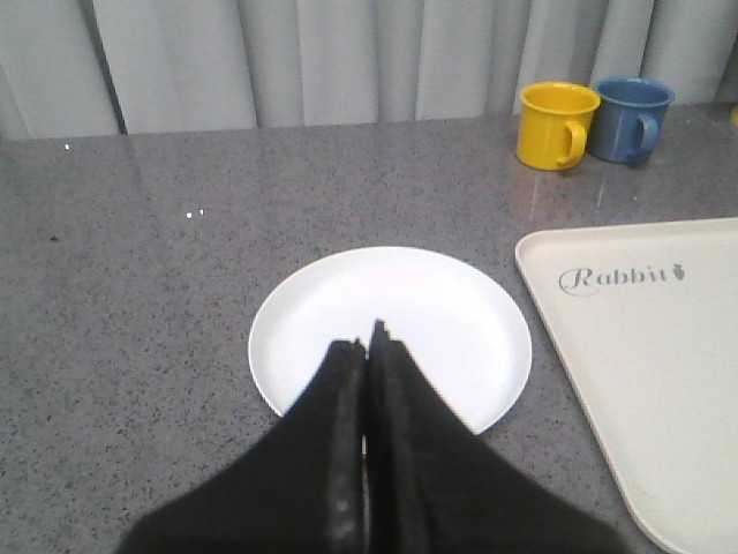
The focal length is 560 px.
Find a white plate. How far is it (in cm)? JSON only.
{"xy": [462, 328], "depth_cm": 40.7}
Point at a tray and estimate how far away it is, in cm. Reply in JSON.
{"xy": [637, 300], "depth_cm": 41.6}
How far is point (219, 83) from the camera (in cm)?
64.1
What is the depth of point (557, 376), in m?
0.37
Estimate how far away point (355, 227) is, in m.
0.51
